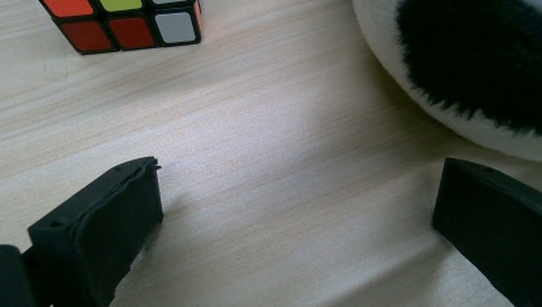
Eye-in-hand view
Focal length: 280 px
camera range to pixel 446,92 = 5.9 cm
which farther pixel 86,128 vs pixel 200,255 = Pixel 86,128
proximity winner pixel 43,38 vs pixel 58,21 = Pixel 58,21
